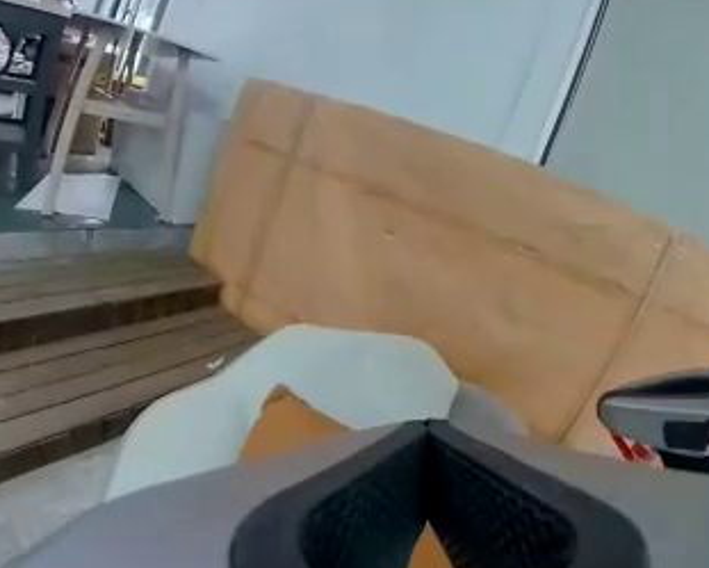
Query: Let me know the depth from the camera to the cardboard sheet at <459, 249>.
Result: About 92.9 cm.
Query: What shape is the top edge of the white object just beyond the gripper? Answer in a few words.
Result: Rounded, curved
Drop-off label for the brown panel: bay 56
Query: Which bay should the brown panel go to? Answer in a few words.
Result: Bay 56
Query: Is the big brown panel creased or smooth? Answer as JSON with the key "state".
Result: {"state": "creased"}
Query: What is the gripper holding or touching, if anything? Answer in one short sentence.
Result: The gripper isn't clearly holding anything.
